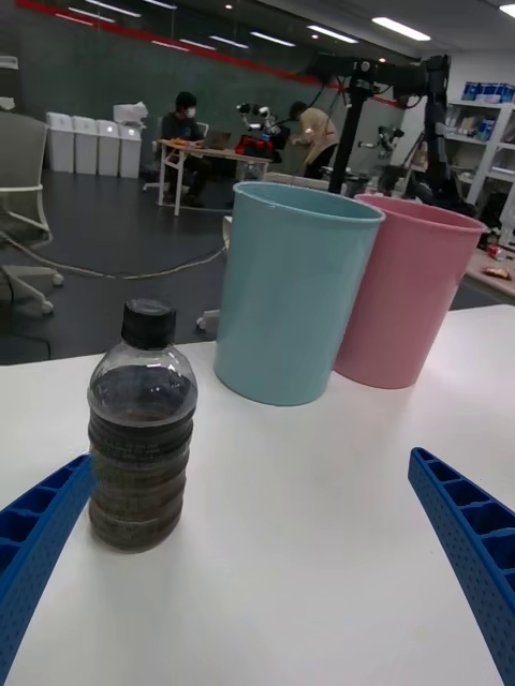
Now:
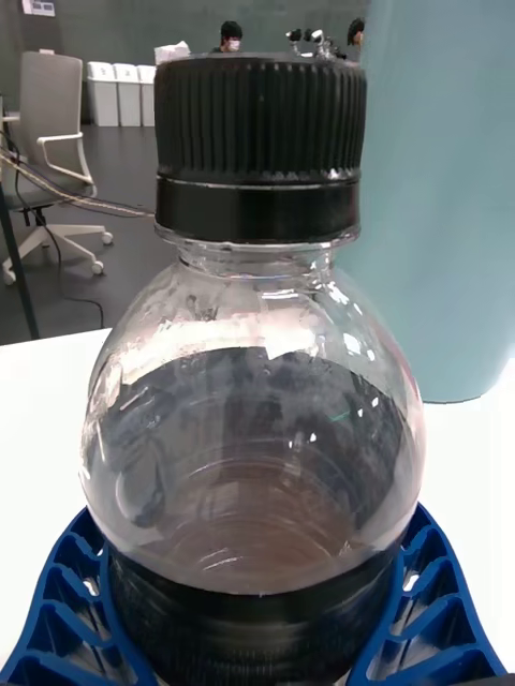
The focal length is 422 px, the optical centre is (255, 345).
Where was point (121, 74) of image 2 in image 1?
[80, 126]
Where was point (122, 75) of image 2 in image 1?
[81, 127]
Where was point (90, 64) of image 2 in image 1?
[49, 115]
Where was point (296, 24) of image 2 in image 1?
[246, 99]
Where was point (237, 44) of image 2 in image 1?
[193, 112]
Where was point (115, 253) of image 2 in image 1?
[64, 295]
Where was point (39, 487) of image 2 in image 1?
[47, 437]
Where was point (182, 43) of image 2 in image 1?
[141, 103]
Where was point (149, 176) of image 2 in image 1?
[102, 223]
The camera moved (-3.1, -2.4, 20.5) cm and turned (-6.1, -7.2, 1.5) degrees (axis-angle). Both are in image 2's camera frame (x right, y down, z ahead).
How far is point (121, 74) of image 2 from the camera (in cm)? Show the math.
Same point in image 1: (80, 126)
Lens distortion: small
Without the rotation = (80, 126) rotated by (6.1, 7.2, -1.5) degrees = (124, 81)
Shift in y = 81 - 74 = 7 px, too small to triangulate
Depth by eye ~ 519.2 cm
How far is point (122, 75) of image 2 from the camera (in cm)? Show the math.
Same point in image 1: (81, 127)
Lens distortion: small
Without the rotation = (81, 127) rotated by (6.1, 7.2, -1.5) degrees = (126, 82)
Shift in y = 82 - 75 = 7 px, too small to triangulate
Depth by eye ~ 520.0 cm
